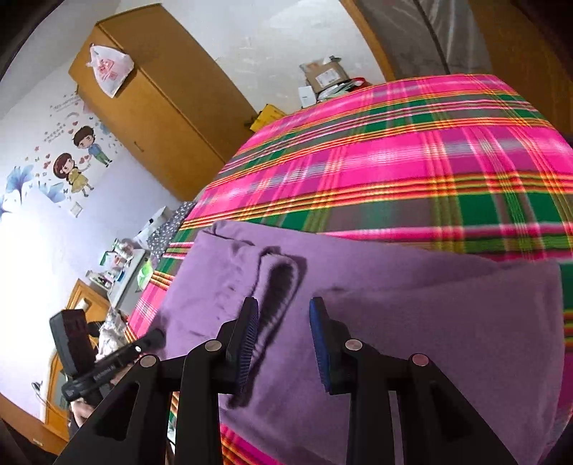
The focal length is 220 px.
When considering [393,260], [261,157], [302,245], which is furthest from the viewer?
[261,157]

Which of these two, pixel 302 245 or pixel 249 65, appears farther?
pixel 249 65

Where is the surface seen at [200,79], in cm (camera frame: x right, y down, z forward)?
(-54.9, -106.9, 103.5)

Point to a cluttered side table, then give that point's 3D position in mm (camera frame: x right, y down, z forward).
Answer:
(121, 264), at (-1121, 130, 1197)

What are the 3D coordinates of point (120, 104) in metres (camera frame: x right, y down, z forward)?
(-1.011, -0.864, 0.850)

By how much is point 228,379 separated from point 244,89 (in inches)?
68.36

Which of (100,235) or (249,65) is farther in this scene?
(100,235)

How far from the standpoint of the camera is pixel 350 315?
136 mm

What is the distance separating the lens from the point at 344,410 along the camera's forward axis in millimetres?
103

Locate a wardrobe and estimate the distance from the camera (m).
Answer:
(161,107), 0.915 m

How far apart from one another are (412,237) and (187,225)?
462 millimetres

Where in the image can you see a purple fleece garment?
(447, 322)

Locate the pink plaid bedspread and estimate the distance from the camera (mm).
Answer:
[429,160], 195 mm

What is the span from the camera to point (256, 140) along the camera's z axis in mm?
591

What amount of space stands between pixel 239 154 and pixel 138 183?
4.689 ft

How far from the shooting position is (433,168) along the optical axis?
0.610ft

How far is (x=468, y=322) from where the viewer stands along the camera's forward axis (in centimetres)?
8.8

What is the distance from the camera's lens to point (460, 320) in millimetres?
92

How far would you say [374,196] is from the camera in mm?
213

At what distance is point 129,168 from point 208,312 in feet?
6.063

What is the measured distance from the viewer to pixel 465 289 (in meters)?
0.099
